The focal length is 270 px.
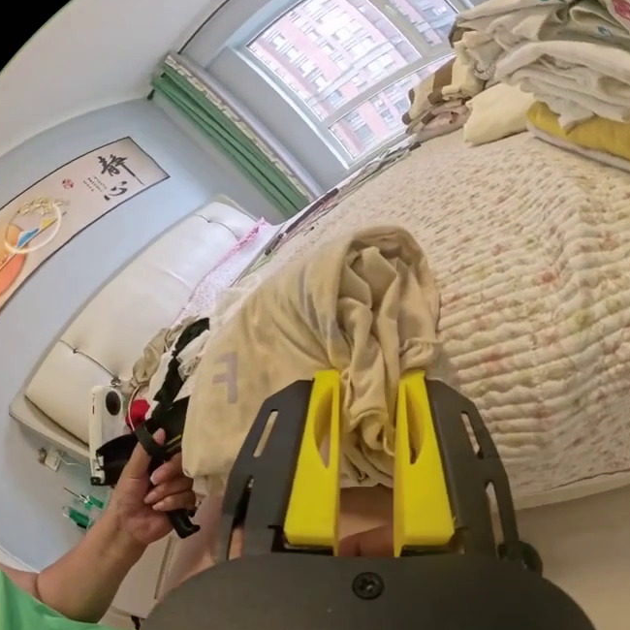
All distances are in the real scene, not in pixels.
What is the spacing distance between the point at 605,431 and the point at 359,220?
1.912 feet

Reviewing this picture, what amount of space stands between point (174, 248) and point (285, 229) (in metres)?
0.818

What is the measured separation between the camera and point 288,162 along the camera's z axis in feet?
8.416

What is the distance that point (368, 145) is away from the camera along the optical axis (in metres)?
2.558

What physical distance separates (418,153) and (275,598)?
108.4 centimetres

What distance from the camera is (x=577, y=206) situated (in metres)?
0.122

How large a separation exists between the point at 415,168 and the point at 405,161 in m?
0.243

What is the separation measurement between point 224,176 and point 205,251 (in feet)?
4.007

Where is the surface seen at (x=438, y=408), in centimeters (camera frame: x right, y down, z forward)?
(4.2, 3.1, 8.3)

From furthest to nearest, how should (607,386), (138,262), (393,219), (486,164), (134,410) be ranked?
(138,262), (134,410), (393,219), (486,164), (607,386)

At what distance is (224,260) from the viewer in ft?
6.373

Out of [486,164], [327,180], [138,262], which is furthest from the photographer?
[327,180]

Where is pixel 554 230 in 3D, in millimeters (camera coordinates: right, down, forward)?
(155, -68, 135)

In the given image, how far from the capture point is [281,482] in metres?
0.065

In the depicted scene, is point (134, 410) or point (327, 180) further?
point (327, 180)

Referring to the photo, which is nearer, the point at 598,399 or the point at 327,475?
the point at 327,475

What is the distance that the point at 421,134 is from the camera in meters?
0.939

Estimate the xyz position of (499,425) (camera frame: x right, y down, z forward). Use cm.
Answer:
(11.5, 6.5, 13.4)

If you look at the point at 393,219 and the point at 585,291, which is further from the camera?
the point at 393,219

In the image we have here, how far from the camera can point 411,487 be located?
0.191ft

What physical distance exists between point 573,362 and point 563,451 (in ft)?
0.233

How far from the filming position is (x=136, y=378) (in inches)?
39.34

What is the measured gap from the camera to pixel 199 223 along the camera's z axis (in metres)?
2.115
